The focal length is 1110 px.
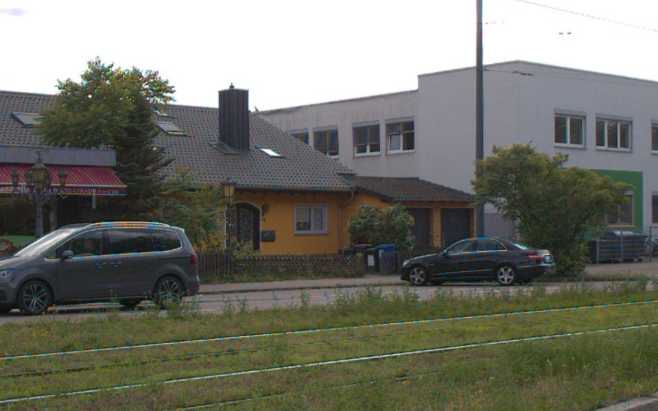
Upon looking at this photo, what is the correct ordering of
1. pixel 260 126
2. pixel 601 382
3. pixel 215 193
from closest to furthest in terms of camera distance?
pixel 601 382, pixel 215 193, pixel 260 126

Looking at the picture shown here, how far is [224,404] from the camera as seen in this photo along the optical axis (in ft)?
30.3

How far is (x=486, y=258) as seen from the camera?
3444 cm

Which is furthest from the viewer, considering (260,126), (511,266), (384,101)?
(384,101)

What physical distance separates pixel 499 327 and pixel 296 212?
31921mm

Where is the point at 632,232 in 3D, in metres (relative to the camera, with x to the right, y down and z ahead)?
(14.20, 1.20, 53.29)

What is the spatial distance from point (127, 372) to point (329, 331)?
5.06m

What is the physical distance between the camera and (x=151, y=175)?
37.6m

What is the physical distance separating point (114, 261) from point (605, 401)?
47.3ft

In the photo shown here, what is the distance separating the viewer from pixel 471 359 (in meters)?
12.7

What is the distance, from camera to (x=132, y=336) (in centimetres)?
1527

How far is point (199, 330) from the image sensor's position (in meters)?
16.3

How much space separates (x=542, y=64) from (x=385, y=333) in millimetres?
41825

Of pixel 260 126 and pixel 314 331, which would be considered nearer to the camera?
pixel 314 331

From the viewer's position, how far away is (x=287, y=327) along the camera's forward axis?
16.9 m

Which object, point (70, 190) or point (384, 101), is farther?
point (384, 101)

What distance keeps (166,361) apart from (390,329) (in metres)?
4.70

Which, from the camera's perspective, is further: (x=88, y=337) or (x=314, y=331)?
(x=314, y=331)

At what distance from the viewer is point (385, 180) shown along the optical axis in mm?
52634

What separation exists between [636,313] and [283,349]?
334 inches

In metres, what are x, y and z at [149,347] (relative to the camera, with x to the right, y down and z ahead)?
(-2.35, 1.77, 14.39)

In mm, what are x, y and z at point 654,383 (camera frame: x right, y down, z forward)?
(2695, 1411, 9393)

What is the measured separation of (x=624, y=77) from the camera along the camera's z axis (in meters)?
61.0
